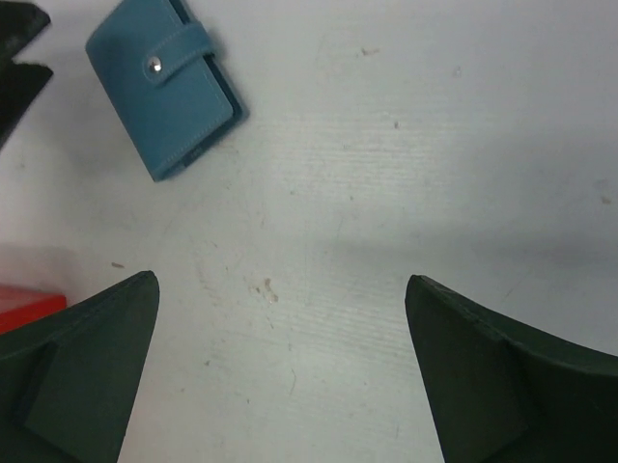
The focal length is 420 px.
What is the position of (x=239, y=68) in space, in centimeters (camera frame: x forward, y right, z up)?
(25.5, -4.3, 10.0)

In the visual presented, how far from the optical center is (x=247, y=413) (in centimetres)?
28.5

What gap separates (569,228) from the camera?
0.677ft

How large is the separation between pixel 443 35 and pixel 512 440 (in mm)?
194

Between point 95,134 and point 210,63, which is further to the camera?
point 95,134

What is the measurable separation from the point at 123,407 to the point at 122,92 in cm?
21.5

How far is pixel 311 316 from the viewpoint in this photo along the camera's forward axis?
259 mm

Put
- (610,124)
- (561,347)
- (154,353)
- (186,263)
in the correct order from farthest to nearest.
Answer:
(154,353) → (186,263) → (610,124) → (561,347)

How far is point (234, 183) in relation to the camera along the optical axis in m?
0.27

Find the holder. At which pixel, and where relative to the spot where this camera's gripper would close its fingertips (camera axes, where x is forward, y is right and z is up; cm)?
(165,86), offset (10.2, -7.7, 10.7)

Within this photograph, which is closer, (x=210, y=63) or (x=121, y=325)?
(x=121, y=325)

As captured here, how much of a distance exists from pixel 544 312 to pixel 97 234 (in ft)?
0.98

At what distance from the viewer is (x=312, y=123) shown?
244mm

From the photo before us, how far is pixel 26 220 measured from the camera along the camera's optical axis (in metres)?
0.34

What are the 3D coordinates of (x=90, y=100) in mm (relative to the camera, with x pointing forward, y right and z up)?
(299, -161, 96)

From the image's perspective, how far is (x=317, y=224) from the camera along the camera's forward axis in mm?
251

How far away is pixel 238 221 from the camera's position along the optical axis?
269mm

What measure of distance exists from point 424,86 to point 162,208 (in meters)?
0.19
